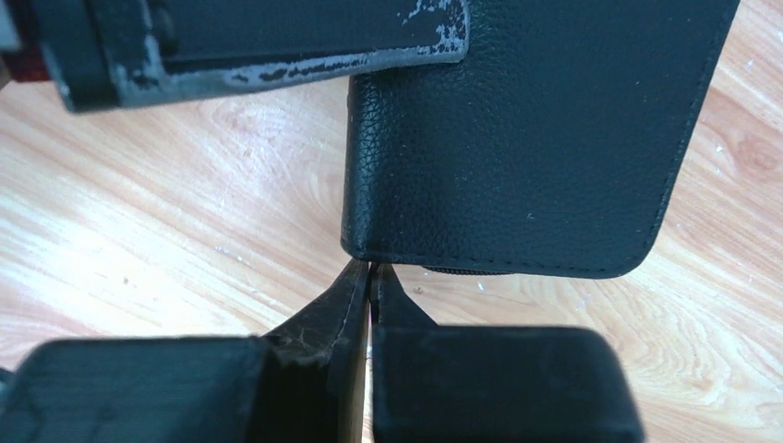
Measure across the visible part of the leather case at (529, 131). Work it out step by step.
Real size ≈ 10.1 cm
Opposite edges: (350, 122), (688, 140)
Size in the image = sqrt((688 - 350)^2 + (140 - 122)^2) = 338 px
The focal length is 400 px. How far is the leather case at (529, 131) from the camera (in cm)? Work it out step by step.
Distance = focal length * real size / size in the image = 400 * 10.1 / 338 = 12.0 cm
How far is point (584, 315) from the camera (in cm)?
17.7
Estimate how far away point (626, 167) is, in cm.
11.8
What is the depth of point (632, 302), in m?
0.174
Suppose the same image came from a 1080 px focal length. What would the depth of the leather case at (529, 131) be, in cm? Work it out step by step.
Distance = focal length * real size / size in the image = 1080 * 10.1 / 338 = 32.3 cm
